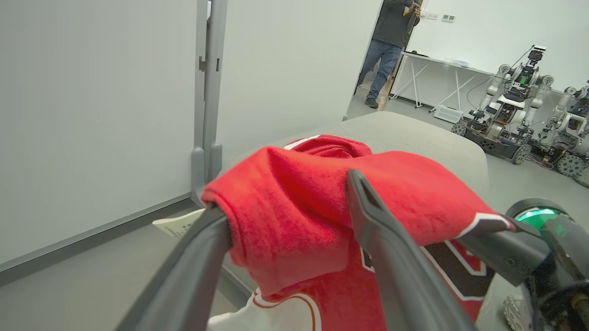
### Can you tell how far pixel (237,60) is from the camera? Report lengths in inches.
30.5 inches

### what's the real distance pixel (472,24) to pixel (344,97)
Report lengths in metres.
3.125 metres

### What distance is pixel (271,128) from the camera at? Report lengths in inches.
40.8 inches

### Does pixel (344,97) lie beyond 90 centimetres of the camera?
Yes

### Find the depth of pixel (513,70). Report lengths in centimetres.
222.5 centimetres

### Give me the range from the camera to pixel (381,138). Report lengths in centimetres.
81.4 centimetres

